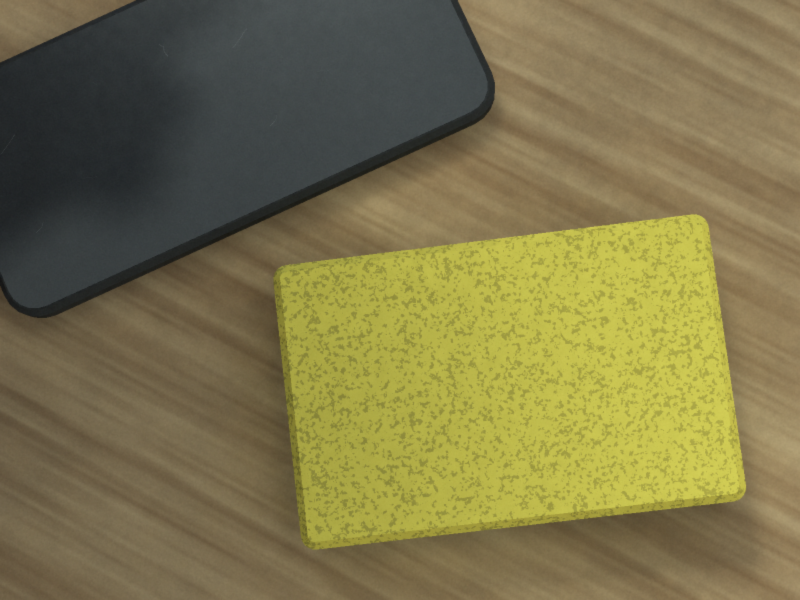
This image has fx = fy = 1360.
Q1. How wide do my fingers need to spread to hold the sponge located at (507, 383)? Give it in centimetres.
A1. 7.1 centimetres

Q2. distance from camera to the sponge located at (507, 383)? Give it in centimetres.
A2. 33.5 centimetres

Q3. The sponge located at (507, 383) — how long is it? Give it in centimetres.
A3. 10.9 centimetres

